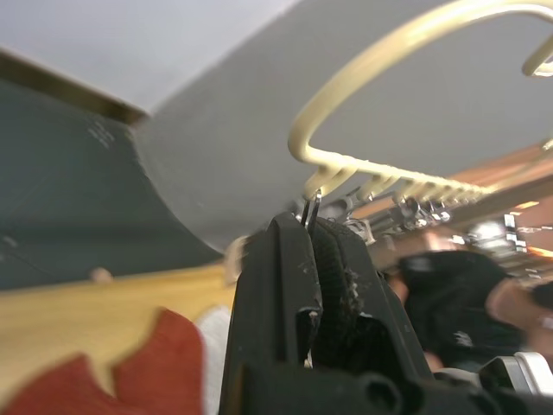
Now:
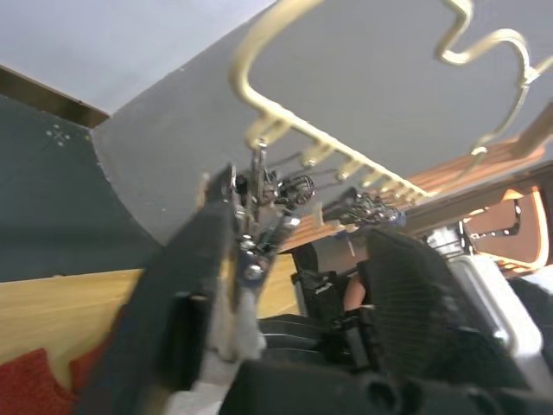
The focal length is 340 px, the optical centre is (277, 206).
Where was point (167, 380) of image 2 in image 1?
on the gripper
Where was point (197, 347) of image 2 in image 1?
on the gripper
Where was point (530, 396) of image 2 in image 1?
on the gripper
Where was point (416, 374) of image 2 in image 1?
on the gripper
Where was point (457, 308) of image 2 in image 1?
on the gripper
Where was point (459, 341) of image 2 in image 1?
on the gripper
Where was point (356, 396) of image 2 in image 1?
on the gripper
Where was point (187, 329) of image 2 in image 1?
on the gripper
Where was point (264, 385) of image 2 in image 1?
on the gripper
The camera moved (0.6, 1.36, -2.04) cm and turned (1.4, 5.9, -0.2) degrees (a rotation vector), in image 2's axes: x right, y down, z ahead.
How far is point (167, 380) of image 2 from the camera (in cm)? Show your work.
In image 1: it moves with the camera, so can't triangulate
Depth by eye ~ 6.1 cm
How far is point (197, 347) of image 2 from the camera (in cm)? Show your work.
In image 1: it moves with the camera, so can't triangulate
Depth by eye ~ 6.7 cm
